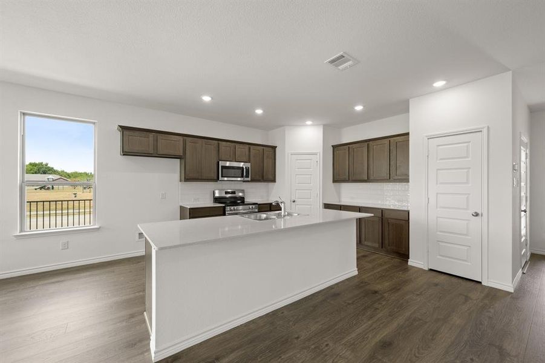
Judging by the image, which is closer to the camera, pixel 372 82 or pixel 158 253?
pixel 158 253

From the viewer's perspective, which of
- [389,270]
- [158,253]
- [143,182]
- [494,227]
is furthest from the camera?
[143,182]

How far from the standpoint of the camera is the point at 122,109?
4.22m

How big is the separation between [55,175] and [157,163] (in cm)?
150

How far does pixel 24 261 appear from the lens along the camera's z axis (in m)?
3.43

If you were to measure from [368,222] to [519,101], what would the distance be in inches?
113

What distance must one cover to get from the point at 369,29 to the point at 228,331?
3.04 metres

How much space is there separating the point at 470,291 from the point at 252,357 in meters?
2.81

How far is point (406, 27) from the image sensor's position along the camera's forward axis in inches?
83.3

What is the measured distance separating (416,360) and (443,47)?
9.45ft

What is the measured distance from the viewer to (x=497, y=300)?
106 inches

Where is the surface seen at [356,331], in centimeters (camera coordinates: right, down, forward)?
(77, 138, 217)

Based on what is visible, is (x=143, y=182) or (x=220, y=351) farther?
(x=143, y=182)

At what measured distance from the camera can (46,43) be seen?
2.37 meters

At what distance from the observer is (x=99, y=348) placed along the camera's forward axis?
1906mm

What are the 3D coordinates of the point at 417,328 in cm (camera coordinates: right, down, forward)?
(135, 137, 221)

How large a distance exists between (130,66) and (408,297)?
4.28m

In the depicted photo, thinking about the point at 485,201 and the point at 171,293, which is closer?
the point at 171,293

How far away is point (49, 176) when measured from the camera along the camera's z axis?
3.69 m

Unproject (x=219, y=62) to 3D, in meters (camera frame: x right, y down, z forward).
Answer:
(-0.61, -1.38, 2.72)

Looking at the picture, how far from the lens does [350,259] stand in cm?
344

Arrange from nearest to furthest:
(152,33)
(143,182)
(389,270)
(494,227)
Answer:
(152,33), (494,227), (389,270), (143,182)

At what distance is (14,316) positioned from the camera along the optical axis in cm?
234
